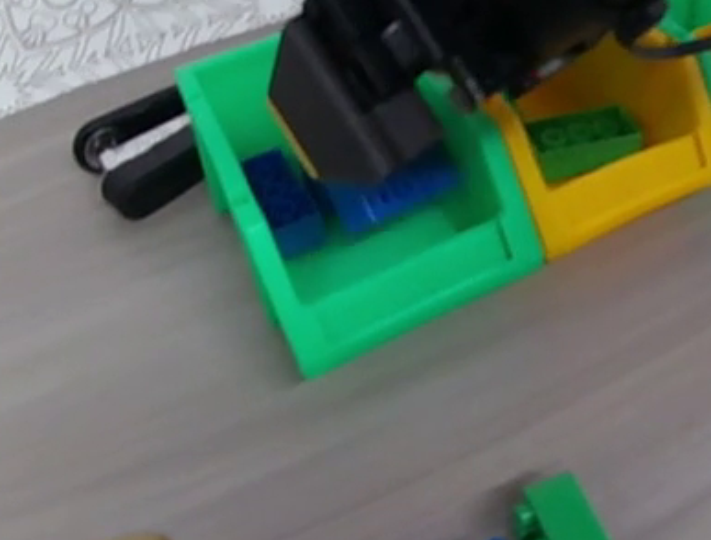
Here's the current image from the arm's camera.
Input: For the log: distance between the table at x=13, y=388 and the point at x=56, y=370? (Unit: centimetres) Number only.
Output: 2.7
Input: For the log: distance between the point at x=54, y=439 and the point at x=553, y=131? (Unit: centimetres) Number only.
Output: 30.9
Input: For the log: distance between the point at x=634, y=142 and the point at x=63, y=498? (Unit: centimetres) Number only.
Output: 34.8
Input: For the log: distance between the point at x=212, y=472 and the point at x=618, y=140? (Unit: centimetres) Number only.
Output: 27.1
